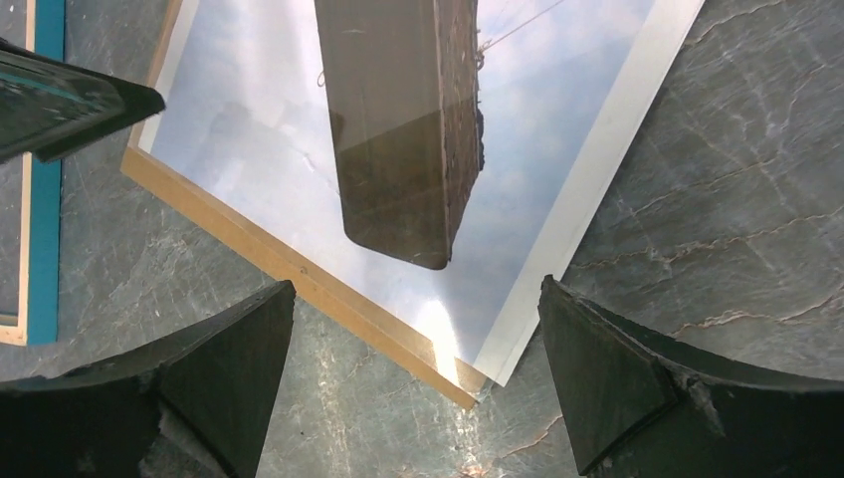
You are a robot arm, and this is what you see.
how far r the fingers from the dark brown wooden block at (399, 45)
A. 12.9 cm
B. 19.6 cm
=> A
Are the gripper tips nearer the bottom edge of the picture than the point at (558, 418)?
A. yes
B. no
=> B
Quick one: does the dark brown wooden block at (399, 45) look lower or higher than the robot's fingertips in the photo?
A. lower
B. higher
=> B
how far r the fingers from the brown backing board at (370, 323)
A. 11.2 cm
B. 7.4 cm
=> B
